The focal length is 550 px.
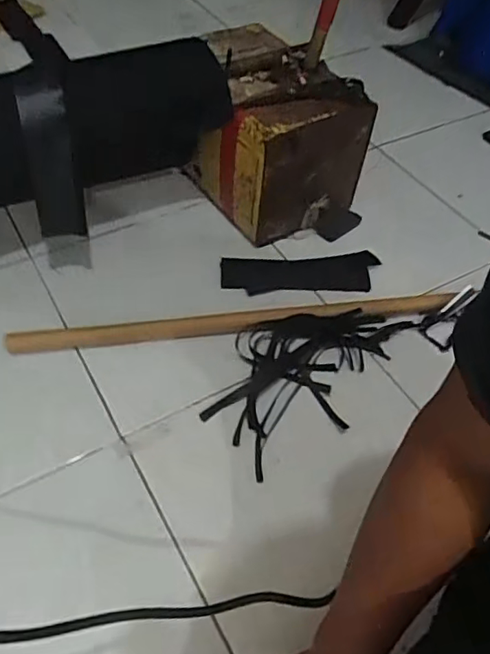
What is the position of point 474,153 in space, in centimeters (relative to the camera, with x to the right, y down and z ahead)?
(52.0, -39.3, 124.5)

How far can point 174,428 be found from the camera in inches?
30.54

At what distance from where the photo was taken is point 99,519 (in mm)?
688

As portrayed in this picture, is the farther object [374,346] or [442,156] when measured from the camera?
[442,156]

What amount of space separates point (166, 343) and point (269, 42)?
0.579 metres

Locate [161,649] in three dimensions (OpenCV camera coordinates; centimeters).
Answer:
(-9.1, 35.4, 60.8)

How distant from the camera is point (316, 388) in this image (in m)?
0.832

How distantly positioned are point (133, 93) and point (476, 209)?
2.451 feet

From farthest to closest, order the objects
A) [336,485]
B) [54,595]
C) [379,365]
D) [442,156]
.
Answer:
[442,156] > [379,365] > [336,485] > [54,595]

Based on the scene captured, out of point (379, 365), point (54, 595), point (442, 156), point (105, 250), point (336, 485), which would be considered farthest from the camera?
point (442, 156)

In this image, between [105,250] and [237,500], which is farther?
[105,250]

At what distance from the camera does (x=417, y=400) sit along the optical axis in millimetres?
813

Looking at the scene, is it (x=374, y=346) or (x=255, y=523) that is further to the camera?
(x=374, y=346)

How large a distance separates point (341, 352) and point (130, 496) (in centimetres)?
38.1

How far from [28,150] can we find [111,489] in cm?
67.9

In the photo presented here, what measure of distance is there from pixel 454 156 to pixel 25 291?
950 millimetres

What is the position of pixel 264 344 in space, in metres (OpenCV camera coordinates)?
(0.030, 0.028, 0.871)

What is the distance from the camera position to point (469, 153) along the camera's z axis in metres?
1.245

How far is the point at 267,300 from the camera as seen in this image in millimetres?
898

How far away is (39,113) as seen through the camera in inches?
35.07

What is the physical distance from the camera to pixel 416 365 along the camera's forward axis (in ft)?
2.810

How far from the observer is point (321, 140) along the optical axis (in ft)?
2.909

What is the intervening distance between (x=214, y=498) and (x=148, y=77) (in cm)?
63.8
